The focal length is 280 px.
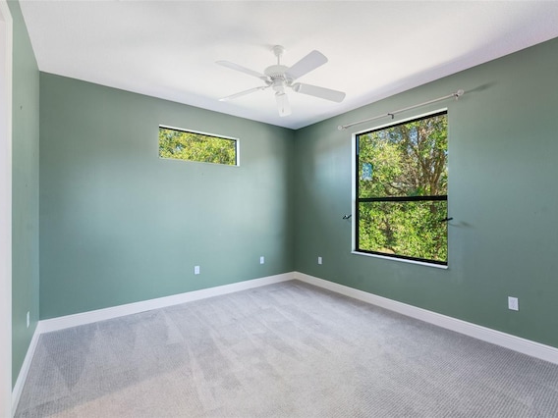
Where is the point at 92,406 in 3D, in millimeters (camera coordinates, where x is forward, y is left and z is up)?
(1799, 1163, -1237)

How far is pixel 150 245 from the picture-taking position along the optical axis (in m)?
3.50

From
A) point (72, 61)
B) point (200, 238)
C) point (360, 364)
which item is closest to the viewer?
point (360, 364)

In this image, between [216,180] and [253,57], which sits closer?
[253,57]

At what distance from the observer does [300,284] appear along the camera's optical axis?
458cm

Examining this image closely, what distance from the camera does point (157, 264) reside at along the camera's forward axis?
354 cm

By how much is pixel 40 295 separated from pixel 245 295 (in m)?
2.22

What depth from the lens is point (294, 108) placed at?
12.7ft

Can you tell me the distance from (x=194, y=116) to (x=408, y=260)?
3.28 metres

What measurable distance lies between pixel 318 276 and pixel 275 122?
255cm

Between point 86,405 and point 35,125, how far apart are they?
7.88ft

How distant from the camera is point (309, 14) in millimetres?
2000

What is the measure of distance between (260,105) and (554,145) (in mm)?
3033

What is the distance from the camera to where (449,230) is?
293cm

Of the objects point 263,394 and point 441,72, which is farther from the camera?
point 441,72

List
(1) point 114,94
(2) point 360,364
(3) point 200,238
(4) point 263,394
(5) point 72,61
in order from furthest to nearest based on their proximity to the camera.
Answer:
(3) point 200,238
(1) point 114,94
(5) point 72,61
(2) point 360,364
(4) point 263,394

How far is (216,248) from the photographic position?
13.3 feet

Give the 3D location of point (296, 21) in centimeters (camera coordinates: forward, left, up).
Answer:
(207, -13, 137)

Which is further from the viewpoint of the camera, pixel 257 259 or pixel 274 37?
pixel 257 259

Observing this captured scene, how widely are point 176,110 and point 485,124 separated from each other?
3.47 metres

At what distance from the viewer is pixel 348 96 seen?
350 centimetres

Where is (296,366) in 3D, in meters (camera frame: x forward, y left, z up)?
(2.24, -0.14, -1.24)

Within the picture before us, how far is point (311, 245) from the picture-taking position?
4.62 meters
